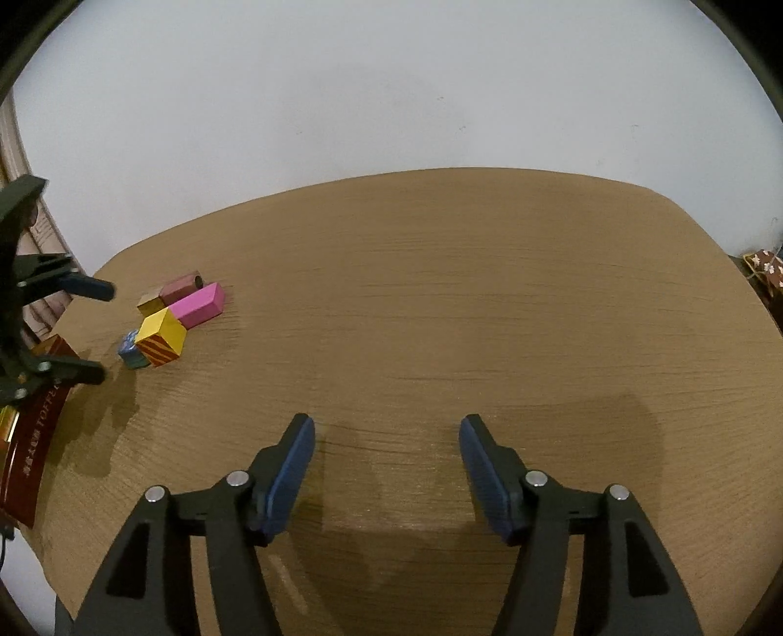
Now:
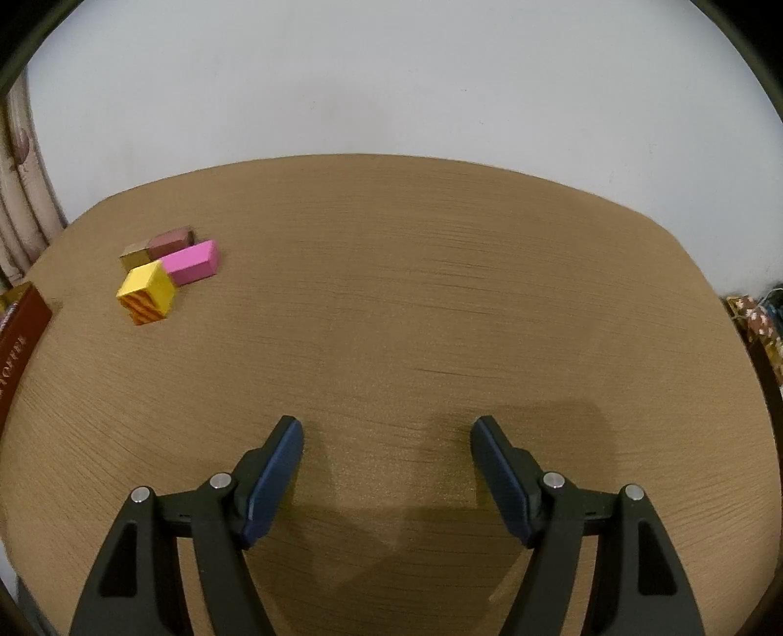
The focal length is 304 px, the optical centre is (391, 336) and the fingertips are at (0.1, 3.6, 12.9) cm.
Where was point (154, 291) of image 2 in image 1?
[167, 334]
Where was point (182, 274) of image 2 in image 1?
[192, 317]
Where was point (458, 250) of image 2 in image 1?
[443, 258]
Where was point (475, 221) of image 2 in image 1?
[461, 226]
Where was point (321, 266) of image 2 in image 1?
[315, 292]
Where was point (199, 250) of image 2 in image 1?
[206, 292]
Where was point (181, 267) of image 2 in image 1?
[190, 310]
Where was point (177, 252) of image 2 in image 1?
[187, 297]
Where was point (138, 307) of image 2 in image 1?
[154, 350]
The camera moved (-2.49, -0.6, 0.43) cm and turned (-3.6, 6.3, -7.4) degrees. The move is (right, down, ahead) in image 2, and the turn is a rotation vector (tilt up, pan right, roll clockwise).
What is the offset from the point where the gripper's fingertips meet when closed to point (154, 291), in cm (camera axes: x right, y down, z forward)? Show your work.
Match in image 1: (167, 334)
Lens distortion: noticeable, but triangulation still works here
With the camera's turn undone = (167, 334) rotated by (3.6, -6.3, 7.4) degrees = (113, 280)
Disparity in x = 113 - 154 = -41 px
Pixels from centre = 113 - 391 = -278 px
Depth = (focal length × move right - pixels from centre × move ahead) / disparity = (304 × (-2.49) - (-278) × 0.43) / (-41) = (-756.96 - (-119.54)) / (-41) = -637.42 / (-41) = 15.5 cm
Right of the camera ≈ -15.8 cm
Down from the camera ≈ -3.0 cm
From the fingertips = (right, down, depth) - fingertips = (-15.8, -3.0, 15.5) - (0.1, 3.6, 12.9) = (-15.9, -6.6, 2.6) cm
Between the fingers? no
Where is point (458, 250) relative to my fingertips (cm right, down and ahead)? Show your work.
Match in image 1: (443, 258)
Lens distortion: small
With the camera's turn undone = (443, 258) rotated by (3.6, -6.3, 7.4) degrees = (421, 244)
Disparity in x = 421 - 458 = -37 px
Pixels from centre = 421 - 391 = 30 px
Depth = (focal length × move right - pixels from centre × move ahead) / disparity = (304 × (-2.49) - 30 × 0.43) / (-37) = (-756.96 - 12.9) / (-37) = -769.86 / (-37) = 20.8 cm
Right of the camera ≈ 4.8 cm
Down from the camera ≈ -6.1 cm
From the fingertips = (right, down, depth) - fingertips = (4.8, -6.1, 20.8) - (0.1, 3.6, 12.9) = (4.7, -9.7, 7.9) cm
Between the fingers? no
